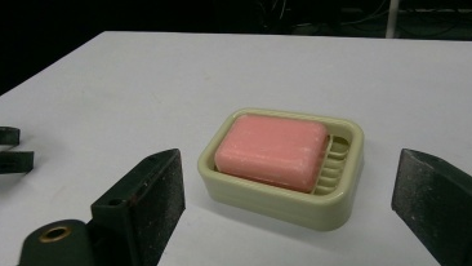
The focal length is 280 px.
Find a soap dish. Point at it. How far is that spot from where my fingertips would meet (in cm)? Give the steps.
Where the fingertips would meet: pixel (287, 171), depth ≈ 11.2 cm
Soap dish: pixel (317, 209), depth ≈ 18.5 cm
Ahead = object depth − fingertip depth = 18.5 − 11.2 = 7.3 cm
Right of the fingertips ≈ 2.6 cm
Down from the fingertips ≈ 3.0 cm
Total distance = √(ahead² + right² + down²) = √(7.3² + 2.6² + 3.0²) = 8.3 cm
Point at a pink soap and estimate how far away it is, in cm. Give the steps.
Location: (270, 151)
Edge pixels: (226, 136), (321, 160)
Size in the image = √((321 − 226)² + (160 − 136)²) = 98 px
Physical size ≈ 7.6 cm
Depth = focal length × physical size ÷ size in the image = 280 × 7.6 ÷ 98 = 21.7 cm
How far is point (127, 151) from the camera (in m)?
0.31
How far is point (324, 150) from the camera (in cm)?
21.9
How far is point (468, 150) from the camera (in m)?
0.22
